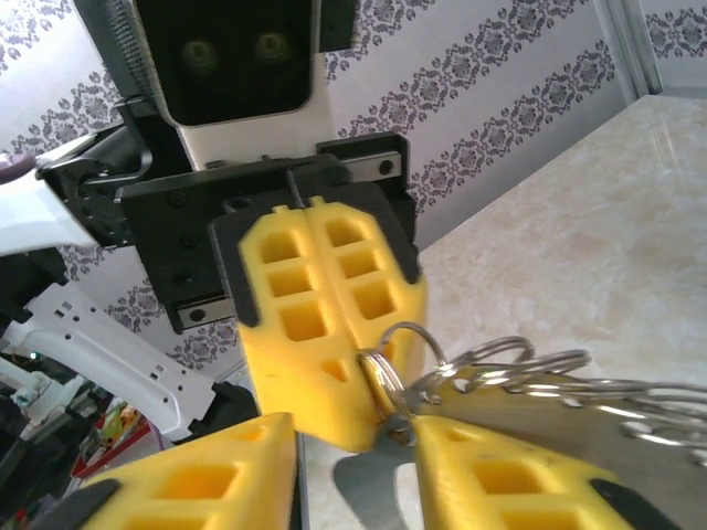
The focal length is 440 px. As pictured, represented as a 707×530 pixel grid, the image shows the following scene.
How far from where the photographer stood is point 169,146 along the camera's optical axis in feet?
0.735

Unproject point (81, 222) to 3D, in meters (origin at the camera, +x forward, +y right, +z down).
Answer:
(0.251, -0.159, -0.027)

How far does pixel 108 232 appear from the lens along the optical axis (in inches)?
9.66

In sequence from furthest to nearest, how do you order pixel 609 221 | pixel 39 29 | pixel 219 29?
pixel 39 29 > pixel 609 221 > pixel 219 29

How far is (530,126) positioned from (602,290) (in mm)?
384

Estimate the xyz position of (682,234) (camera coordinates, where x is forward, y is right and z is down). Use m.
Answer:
(0.453, 0.346, -0.037)

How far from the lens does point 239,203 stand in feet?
0.444

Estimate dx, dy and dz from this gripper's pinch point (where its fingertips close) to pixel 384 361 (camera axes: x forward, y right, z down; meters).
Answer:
(0.007, 0.007, -0.014)

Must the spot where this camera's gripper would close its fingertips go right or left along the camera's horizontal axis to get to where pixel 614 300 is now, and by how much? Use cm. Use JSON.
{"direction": "right", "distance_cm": 26.8}

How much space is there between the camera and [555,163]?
2.296 ft

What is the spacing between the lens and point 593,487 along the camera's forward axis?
0.201ft

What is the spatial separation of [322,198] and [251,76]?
1.51 inches

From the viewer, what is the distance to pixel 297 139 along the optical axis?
0.151 meters

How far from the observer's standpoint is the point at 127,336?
1.444ft

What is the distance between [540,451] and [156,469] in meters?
0.062

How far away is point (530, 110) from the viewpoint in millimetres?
724

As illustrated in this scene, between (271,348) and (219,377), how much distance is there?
78.7cm

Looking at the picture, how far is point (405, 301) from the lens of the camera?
0.369 ft

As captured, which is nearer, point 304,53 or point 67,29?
point 304,53

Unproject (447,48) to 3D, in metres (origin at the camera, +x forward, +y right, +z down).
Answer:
(0.664, 0.145, -0.341)

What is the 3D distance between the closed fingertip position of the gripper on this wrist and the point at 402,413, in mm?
11

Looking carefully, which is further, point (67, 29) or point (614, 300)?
point (67, 29)

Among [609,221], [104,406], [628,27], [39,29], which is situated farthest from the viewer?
[104,406]

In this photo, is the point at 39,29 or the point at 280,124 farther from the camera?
the point at 39,29

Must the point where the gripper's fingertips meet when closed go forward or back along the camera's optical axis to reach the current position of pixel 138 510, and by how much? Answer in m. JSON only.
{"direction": "back", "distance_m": 0.036}

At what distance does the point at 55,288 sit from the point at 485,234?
1.821 feet

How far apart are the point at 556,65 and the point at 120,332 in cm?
73.8
